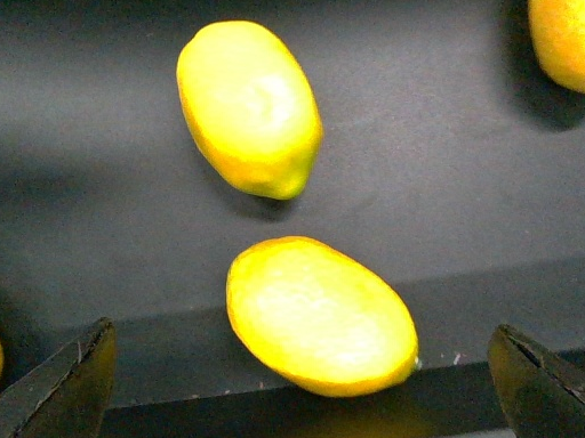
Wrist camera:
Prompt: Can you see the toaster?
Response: no

